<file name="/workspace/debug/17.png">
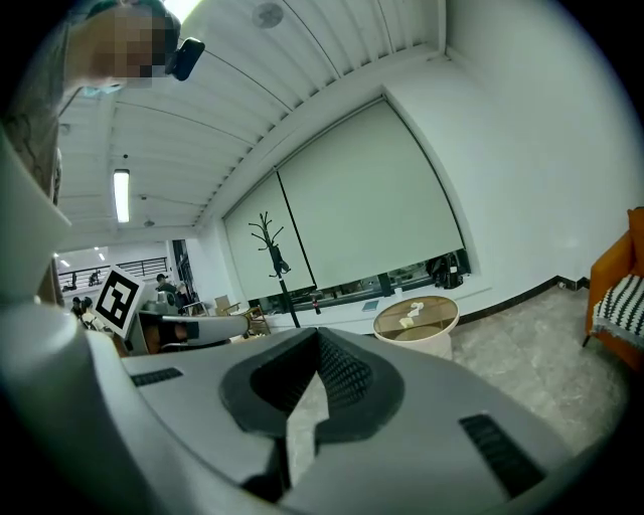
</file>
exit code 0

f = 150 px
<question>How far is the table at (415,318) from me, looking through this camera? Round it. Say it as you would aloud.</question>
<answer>Three feet</answer>
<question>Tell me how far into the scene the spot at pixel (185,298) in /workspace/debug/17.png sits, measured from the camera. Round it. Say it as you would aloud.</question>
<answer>Twelve feet</answer>
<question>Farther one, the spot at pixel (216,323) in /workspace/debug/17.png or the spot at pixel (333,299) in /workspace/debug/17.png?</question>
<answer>The spot at pixel (333,299) in /workspace/debug/17.png</answer>
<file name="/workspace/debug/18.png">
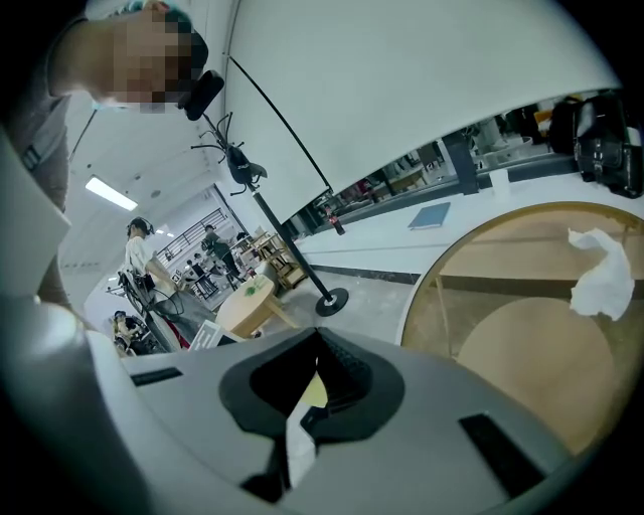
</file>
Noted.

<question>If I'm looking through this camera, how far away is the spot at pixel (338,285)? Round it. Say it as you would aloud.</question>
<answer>Four feet</answer>
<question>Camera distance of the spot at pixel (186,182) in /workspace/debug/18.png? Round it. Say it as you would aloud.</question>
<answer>Nine feet</answer>
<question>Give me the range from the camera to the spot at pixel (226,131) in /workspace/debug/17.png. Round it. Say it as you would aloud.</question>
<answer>Five feet</answer>
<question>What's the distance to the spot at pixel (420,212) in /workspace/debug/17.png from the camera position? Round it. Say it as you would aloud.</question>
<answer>Four feet</answer>
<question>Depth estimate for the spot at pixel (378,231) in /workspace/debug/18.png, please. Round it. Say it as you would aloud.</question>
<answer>Three feet</answer>
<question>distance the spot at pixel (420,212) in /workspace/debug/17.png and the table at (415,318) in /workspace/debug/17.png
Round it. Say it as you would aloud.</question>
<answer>Three feet</answer>
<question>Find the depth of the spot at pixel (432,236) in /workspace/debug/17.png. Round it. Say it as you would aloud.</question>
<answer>Four feet</answer>
